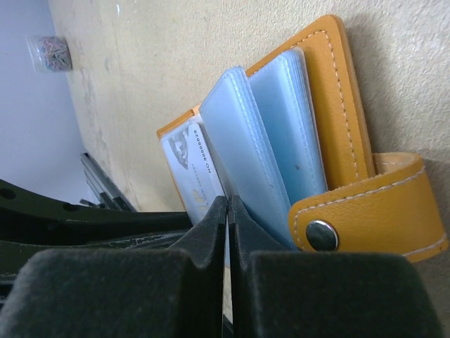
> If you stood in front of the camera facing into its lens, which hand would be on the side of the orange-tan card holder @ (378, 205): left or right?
Left.
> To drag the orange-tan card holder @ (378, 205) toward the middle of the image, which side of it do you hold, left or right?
Left.
